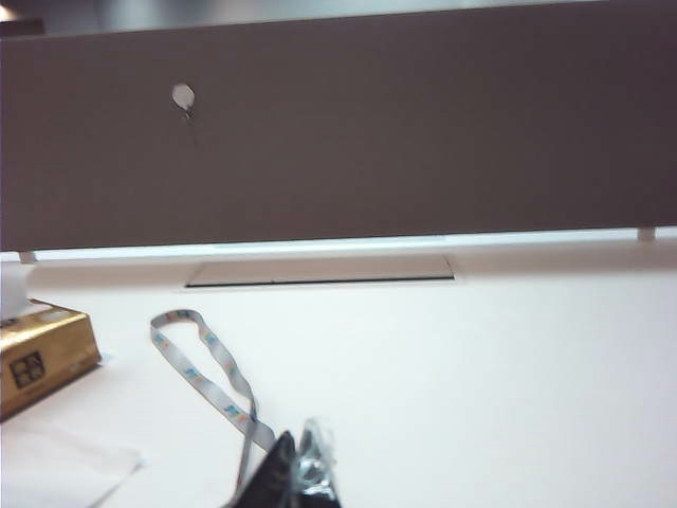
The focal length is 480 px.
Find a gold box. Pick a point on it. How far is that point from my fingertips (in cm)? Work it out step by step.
Where the fingertips would meet: pixel (299, 439), depth ≈ 9.6 cm
Gold box: pixel (48, 346), depth ≈ 43.9 cm
Ahead = object depth − fingertip depth = 43.9 − 9.6 = 34.3 cm
Right of the fingertips ≈ -26.0 cm
Down from the fingertips ≈ 4.8 cm
Straight-line distance = √(ahead² + right² + down²) = √(34.3² + (-26.0)² + 4.8²) = 43.3 cm
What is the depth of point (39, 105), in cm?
70.1
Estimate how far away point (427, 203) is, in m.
0.727
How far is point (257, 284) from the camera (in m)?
0.665
